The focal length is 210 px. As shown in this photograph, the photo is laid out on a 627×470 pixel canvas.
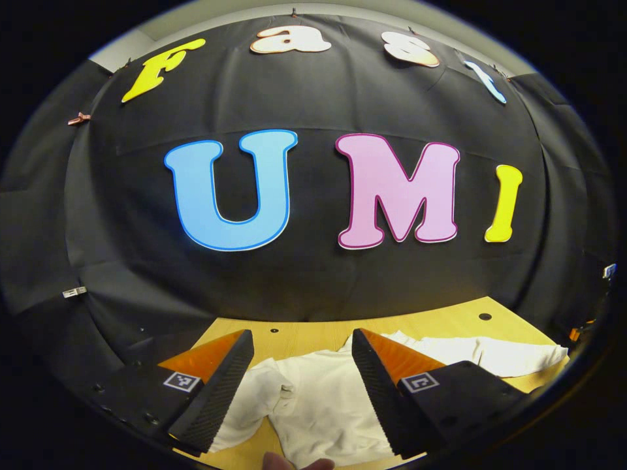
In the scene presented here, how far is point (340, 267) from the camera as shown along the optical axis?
1.785ft

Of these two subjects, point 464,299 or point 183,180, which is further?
point 464,299

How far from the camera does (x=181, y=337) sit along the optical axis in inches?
23.40

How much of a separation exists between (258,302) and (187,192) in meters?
0.42

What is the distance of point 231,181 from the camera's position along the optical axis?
44.6 cm

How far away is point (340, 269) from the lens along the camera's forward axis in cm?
54.7

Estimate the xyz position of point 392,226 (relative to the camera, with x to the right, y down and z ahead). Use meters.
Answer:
(0.197, -0.023, 0.491)

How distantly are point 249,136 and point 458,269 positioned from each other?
0.74 metres

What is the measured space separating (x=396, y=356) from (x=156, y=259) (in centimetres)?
67.6

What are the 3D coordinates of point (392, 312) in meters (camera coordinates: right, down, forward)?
(0.269, 0.293, 0.625)

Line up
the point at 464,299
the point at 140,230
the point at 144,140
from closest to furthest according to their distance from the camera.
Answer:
the point at 144,140 → the point at 140,230 → the point at 464,299

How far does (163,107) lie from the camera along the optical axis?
0.35m

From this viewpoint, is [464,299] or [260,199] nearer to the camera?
[260,199]

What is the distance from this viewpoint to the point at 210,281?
0.56 metres

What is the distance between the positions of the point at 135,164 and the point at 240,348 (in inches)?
24.49

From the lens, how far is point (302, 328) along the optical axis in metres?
0.63

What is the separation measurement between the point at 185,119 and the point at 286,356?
777mm

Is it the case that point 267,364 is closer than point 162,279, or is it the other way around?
point 267,364

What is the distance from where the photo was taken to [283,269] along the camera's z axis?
54.5cm

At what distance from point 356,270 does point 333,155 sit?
1.116 feet

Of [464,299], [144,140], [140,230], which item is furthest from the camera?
[464,299]

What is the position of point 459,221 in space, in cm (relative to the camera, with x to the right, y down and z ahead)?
(41.8, -4.6, 49.1)

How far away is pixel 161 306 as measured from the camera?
0.56 m
